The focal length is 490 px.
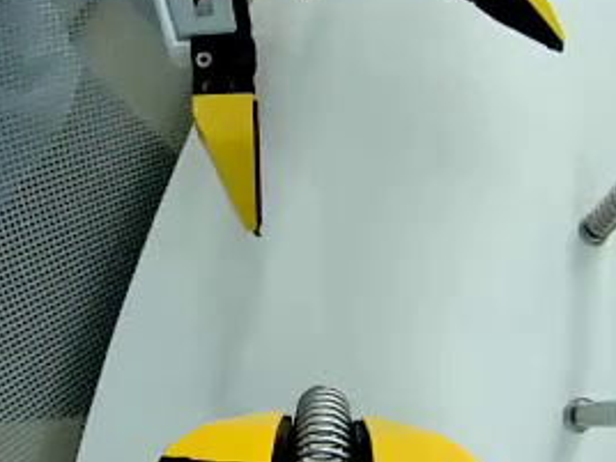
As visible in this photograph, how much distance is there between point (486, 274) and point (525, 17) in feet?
0.402

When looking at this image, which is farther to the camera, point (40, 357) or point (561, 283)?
point (40, 357)

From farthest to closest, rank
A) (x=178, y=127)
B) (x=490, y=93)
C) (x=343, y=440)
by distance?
1. (x=178, y=127)
2. (x=490, y=93)
3. (x=343, y=440)

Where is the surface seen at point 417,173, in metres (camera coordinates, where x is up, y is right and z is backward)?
(0.030, 0.058, -0.251)

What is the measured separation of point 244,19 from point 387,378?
0.165 meters

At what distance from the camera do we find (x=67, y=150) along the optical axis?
26.5cm

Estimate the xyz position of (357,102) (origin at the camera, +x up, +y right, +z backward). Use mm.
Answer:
(74, 29, -273)

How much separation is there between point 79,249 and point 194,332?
9.7 centimetres

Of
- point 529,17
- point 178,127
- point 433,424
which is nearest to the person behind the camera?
point 529,17

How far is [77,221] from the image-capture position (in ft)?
0.892

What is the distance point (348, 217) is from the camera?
9.76 inches

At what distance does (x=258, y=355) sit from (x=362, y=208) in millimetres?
90

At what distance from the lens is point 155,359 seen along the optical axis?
235 mm

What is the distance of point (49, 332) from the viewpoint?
10.07 inches

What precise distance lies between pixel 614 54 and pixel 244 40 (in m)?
0.251

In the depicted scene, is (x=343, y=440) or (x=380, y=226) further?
(x=380, y=226)

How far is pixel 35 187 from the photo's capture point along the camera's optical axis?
25.0cm

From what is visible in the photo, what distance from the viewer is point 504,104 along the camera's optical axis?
258mm

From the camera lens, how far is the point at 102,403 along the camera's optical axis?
23.0cm

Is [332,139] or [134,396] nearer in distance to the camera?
[134,396]

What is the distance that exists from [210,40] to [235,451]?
13.0cm

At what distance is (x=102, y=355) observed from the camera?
0.932ft

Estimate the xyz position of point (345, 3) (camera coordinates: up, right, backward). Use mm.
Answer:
(154, 26, -304)
